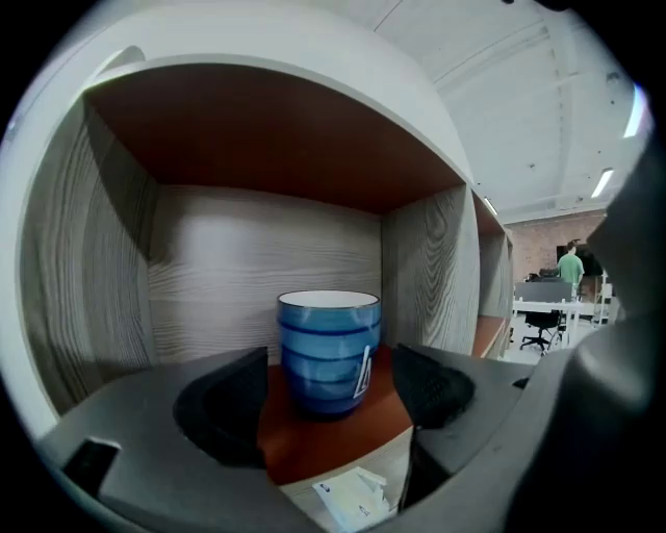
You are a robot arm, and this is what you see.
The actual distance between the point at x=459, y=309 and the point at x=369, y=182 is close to 158 millimetres.
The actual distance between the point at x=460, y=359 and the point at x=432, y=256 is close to 138 millimetres.
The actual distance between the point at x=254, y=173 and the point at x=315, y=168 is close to 59 millimetres.
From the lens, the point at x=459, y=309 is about 131 millimetres away.
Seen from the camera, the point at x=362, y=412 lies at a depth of 96 millimetres.
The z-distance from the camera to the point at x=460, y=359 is 47 millimetres.
